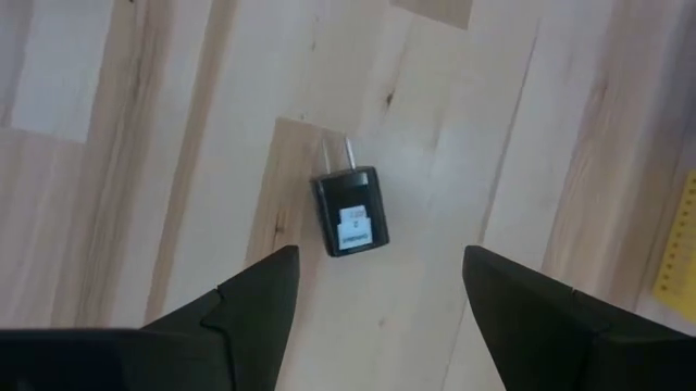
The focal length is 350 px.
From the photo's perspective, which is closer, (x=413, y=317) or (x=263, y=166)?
(x=263, y=166)

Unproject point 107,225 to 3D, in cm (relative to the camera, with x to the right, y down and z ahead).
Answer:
(-12.4, 1.4, 17.8)

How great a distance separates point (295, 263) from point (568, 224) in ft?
0.644

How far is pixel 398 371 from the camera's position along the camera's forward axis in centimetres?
21.1

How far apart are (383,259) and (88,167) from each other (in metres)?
0.161

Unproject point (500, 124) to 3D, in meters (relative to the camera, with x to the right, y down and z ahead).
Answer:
(0.090, -0.044, 0.207)

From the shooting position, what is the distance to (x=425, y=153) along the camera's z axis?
201mm

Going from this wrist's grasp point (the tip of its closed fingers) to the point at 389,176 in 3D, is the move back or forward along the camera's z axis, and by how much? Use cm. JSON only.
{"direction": "forward", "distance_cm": 9.0}

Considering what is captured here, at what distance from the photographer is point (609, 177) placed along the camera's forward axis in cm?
22.2

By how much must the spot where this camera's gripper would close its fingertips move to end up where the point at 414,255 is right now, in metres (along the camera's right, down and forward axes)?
(0.028, 0.015, 0.097)

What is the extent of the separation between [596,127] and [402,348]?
0.595ft

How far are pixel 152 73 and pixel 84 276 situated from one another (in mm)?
110

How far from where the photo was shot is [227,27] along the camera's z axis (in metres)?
0.178

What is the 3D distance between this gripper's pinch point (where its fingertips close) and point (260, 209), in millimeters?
100

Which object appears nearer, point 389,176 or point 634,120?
point 389,176

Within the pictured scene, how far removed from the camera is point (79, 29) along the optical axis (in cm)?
16.8

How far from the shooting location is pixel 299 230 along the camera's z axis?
194mm

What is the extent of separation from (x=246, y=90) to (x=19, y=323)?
0.165 metres

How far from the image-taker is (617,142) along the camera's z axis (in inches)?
8.68

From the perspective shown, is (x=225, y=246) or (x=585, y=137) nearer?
(x=225, y=246)

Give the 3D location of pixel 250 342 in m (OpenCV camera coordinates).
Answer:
(-0.019, 0.028, 0.068)

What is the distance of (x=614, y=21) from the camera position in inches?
8.36

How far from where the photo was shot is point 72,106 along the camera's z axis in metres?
0.171

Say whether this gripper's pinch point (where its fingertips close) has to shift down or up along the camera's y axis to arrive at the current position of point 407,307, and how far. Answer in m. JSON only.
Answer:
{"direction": "down", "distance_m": 0.047}

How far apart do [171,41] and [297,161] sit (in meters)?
0.086
